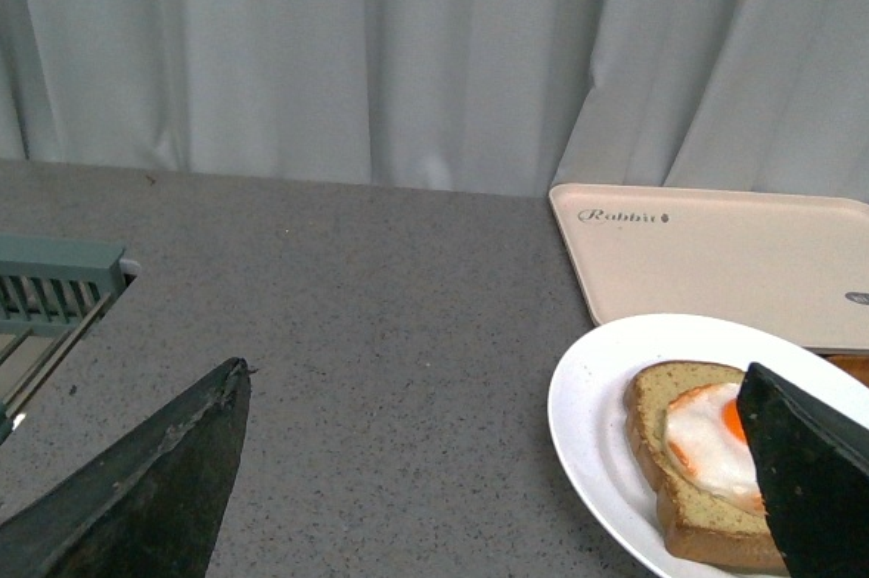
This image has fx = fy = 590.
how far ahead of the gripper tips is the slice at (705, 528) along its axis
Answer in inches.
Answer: Depth-wise, along the approach, the slice at (705, 528) lies in front of the fingers by 4.1 inches.
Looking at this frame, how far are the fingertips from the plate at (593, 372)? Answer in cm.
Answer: Distance from the claw tips to the plate at (593, 372) is estimated at 31.3 centimetres.
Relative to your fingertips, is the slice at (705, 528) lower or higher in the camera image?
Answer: In the camera image, the slice at (705, 528) appears lower than the fingertips.
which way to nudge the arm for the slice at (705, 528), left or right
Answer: Compared with the jaws, the slice at (705, 528) is off to the right.
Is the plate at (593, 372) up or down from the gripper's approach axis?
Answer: In the end effector's frame, the vertical direction toward the plate at (593, 372) is down.
